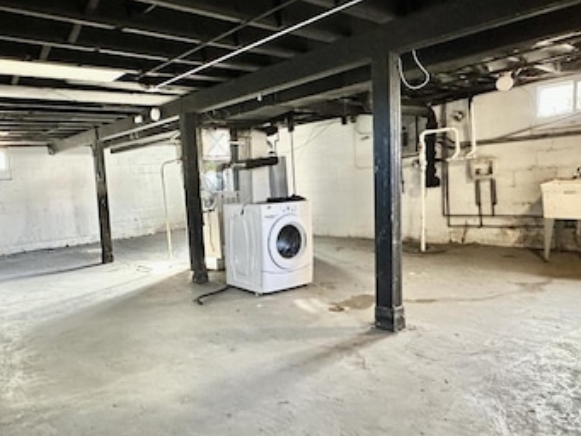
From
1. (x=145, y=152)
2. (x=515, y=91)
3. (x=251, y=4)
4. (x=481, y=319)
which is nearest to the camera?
(x=251, y=4)

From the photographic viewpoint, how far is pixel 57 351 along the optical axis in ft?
9.62

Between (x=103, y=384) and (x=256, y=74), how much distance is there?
2.97 metres

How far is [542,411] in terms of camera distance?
2355 mm

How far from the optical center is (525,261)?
6.12 m

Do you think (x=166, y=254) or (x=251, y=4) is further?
(x=166, y=254)

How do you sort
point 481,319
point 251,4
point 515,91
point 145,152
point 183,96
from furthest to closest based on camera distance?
point 145,152
point 515,91
point 183,96
point 481,319
point 251,4

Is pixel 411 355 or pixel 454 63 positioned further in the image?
pixel 454 63

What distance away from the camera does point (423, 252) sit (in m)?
6.81

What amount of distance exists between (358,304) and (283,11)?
256 cm

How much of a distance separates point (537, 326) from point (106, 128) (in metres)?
5.59

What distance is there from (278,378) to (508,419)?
1112 mm

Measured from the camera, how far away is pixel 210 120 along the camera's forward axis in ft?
18.9

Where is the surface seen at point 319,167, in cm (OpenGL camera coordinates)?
(44, 96, -891)

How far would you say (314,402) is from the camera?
2.32 metres

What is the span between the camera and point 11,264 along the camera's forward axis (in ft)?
21.6

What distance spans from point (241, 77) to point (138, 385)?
2995mm

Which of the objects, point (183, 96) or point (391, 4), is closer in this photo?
point (391, 4)

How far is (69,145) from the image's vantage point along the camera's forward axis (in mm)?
7301

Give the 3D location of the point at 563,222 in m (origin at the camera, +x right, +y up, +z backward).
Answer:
(3.47, -0.08, -6.72)

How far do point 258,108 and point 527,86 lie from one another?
11.9 ft

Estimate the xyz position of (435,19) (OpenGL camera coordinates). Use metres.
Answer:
(0.84, 1.22, -3.00)

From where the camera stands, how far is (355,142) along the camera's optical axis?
8.31 meters
